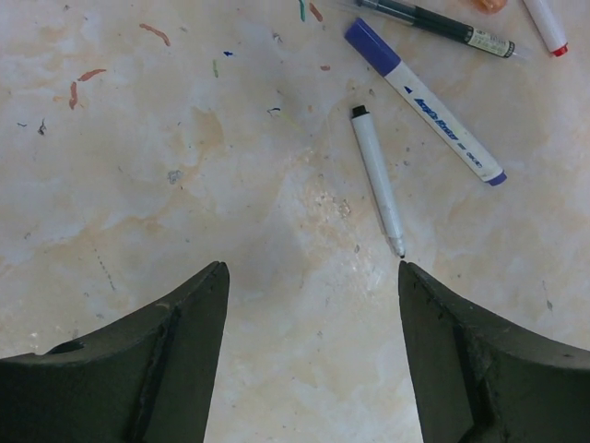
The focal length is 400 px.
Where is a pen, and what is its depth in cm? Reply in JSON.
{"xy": [362, 37], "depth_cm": 20.2}
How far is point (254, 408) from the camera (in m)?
0.209
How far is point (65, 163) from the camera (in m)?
0.175
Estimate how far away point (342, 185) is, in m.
0.213
